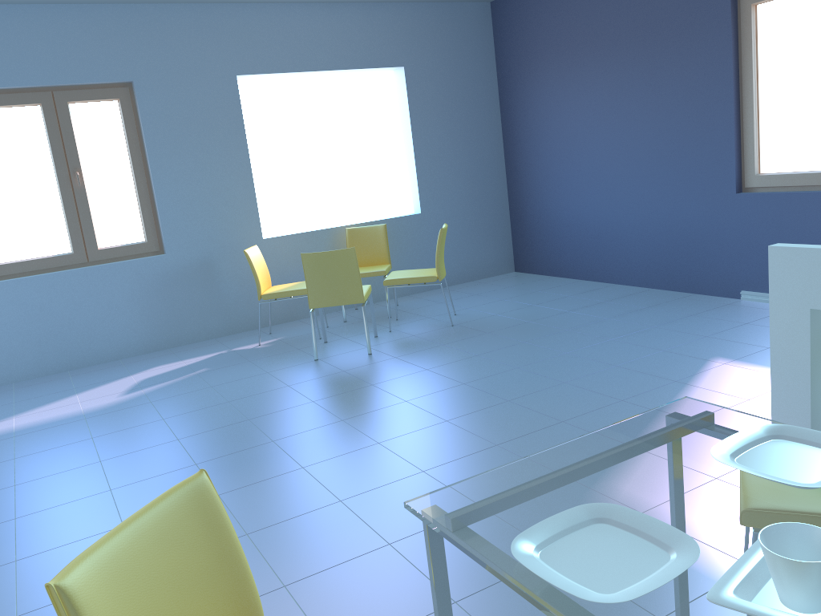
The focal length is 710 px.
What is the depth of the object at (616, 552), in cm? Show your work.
Opposite edges: (511, 545), (699, 555)
True size ≈ 26.8 cm
Size in the image = √((699 - 511)² + (555 - 545)²) = 188 px
Distance from the camera = focal length · true size / size in the image = 710 · 26.8 / 188 = 101.2 cm
